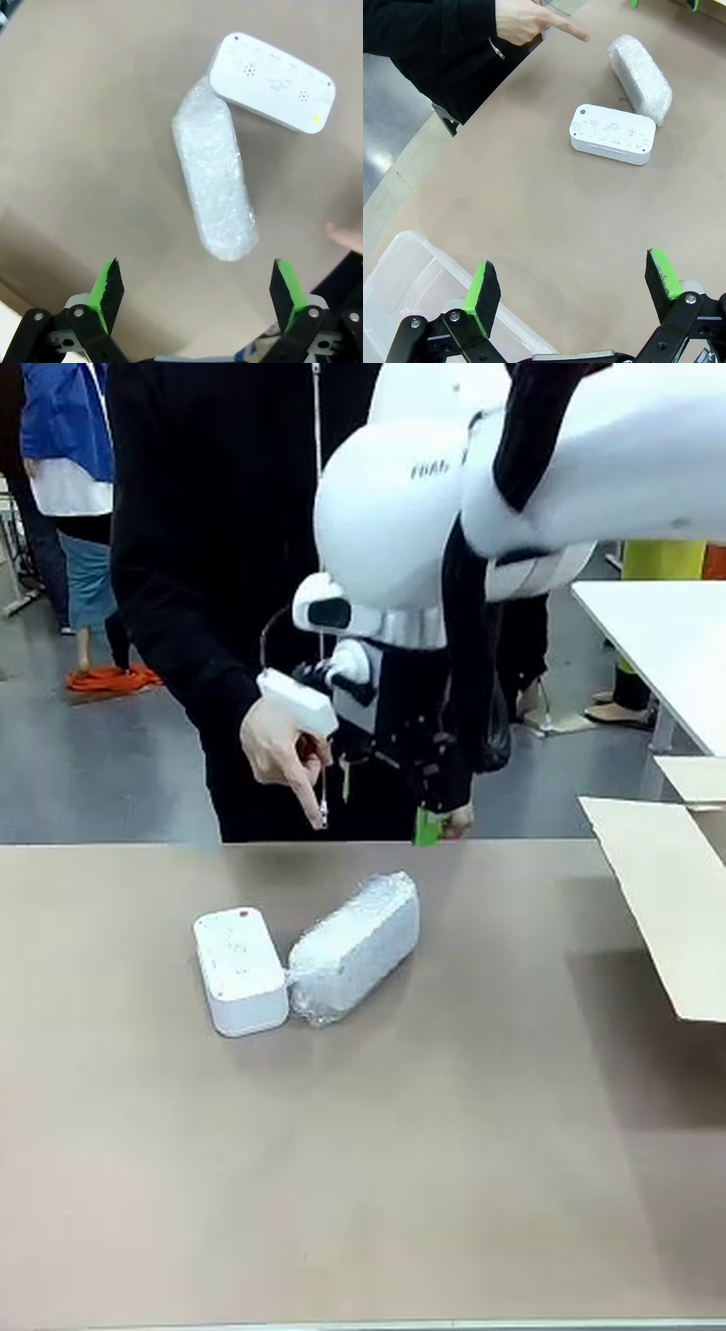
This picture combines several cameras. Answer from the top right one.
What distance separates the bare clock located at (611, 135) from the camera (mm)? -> 420 mm.
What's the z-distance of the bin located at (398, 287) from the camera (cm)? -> 41.1 cm.
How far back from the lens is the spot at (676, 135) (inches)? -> 17.6 in.
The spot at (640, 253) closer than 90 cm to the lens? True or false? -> True.
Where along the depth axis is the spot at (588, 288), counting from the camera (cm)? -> 39.6 cm.
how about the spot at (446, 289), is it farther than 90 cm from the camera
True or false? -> False.
